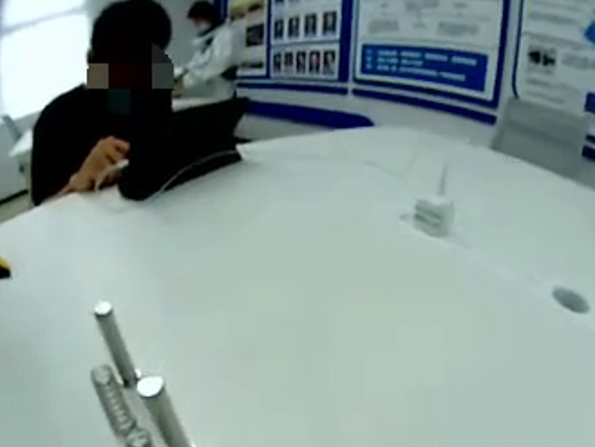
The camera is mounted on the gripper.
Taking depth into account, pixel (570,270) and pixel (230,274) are 35.4 centimeters apart.
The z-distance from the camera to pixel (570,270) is 33.7 centimeters.
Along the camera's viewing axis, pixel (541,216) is 48.2 centimeters out.
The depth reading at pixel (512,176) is 66.8 centimeters.
